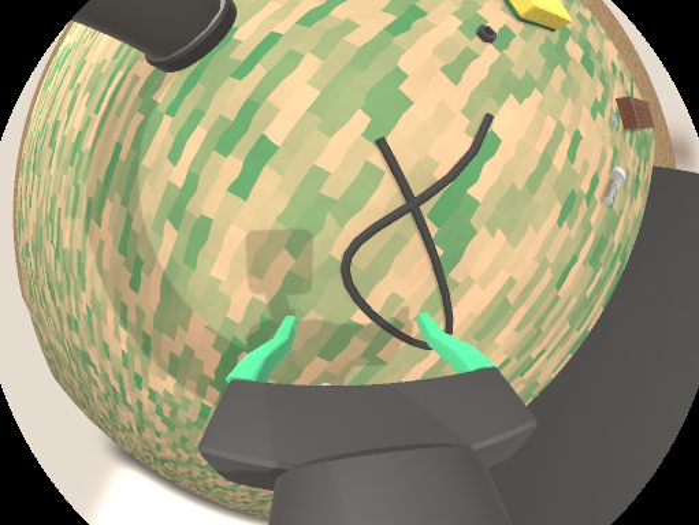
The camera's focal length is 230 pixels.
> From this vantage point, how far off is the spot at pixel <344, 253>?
The camera is 15.6 cm from the spot at pixel <344, 253>.
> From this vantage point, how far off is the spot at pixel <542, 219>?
The camera is 15.7 cm from the spot at pixel <542, 219>.
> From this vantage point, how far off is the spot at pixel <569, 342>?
The camera is 21.1 cm from the spot at pixel <569, 342>.
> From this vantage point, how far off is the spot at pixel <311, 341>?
The camera is 18.2 cm from the spot at pixel <311, 341>.
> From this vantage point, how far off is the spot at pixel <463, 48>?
The camera is 11.2 cm from the spot at pixel <463, 48>.
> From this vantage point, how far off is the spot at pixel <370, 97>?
The camera is 12.8 cm from the spot at pixel <370, 97>.
